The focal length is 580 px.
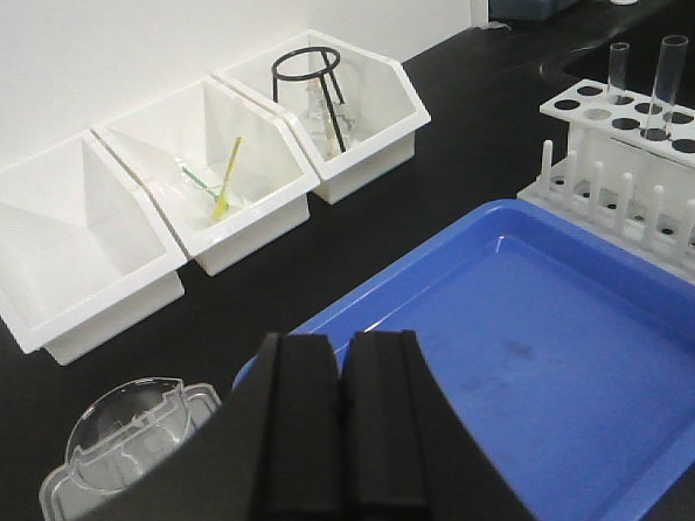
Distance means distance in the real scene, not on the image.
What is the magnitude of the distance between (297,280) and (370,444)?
19.26 inches

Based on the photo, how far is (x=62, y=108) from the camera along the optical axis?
634mm

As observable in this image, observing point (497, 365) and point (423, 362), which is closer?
point (423, 362)

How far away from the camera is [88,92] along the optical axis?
0.643 meters

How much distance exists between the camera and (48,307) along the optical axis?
603 mm

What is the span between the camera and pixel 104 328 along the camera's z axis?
550mm

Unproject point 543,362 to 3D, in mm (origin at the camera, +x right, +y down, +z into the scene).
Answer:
(154, 80, 458)

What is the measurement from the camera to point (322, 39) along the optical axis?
2.428ft

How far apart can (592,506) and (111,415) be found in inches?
12.39

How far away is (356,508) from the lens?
0.081m

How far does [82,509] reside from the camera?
43.6 cm

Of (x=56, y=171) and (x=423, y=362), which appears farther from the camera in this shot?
(x=56, y=171)

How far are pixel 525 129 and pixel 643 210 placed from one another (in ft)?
0.688

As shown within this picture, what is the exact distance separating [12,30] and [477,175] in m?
0.515

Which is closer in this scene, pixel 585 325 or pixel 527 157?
pixel 585 325

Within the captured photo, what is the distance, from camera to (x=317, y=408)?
0.104 m

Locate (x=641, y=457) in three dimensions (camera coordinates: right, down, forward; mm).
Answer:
(195, 130, 391)

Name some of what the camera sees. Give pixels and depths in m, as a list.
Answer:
- white rack [586,105]: 0.542 m
- blue tray [540,338]: 0.476 m
